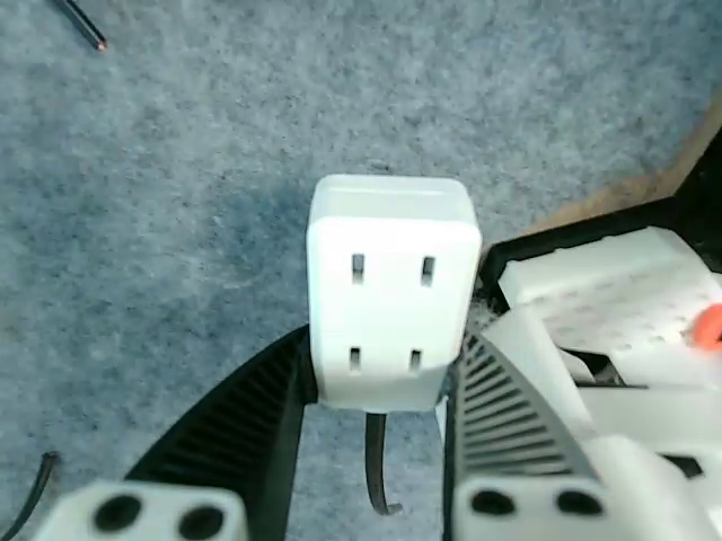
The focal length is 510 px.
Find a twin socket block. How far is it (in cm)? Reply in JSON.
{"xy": [392, 272], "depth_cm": 10.2}
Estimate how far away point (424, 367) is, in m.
0.119
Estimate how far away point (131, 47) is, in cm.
13.5
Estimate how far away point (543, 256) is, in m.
0.155
